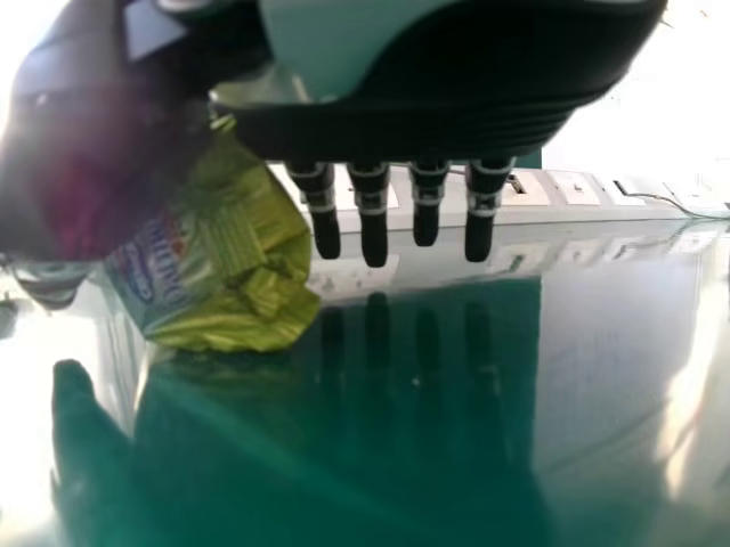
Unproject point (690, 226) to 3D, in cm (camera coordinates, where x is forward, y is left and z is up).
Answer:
(73.8, -60.4, 9.6)

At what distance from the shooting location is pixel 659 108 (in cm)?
91.9

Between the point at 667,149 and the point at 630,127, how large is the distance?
0.169 meters

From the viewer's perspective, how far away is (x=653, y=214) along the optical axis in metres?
0.785

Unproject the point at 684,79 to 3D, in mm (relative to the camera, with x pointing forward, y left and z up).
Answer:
(953, -819, 541)

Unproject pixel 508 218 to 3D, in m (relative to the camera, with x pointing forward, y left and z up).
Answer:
(0.638, -0.181, 0.085)

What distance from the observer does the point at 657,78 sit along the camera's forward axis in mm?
905

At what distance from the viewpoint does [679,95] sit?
0.948 m

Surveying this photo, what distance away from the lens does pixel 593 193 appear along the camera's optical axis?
0.742 metres

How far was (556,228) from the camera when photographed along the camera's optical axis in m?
0.608

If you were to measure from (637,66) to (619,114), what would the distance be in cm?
16.0

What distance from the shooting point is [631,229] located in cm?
64.4

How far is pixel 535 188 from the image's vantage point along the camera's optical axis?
0.691m

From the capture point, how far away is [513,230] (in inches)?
23.77

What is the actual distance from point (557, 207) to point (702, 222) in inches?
17.53
